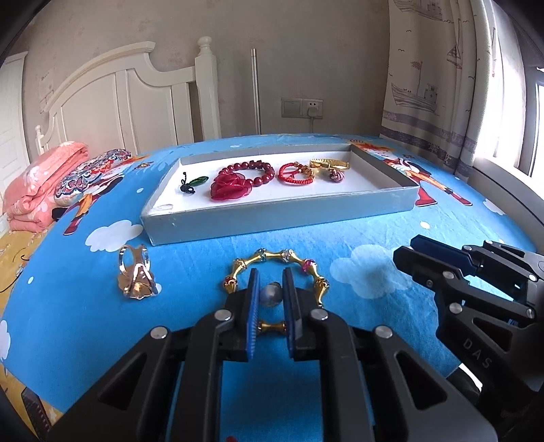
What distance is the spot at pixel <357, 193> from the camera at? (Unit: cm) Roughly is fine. 18 cm, roughly.
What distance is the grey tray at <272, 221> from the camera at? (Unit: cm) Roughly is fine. 18 cm, roughly.
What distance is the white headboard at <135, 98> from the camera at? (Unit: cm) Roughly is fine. 69 cm, roughly.
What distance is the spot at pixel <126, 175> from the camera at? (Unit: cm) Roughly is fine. 35 cm, roughly.
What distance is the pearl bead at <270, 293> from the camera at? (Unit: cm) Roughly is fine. 11 cm, roughly.
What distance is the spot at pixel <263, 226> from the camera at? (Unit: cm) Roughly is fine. 19 cm, roughly.
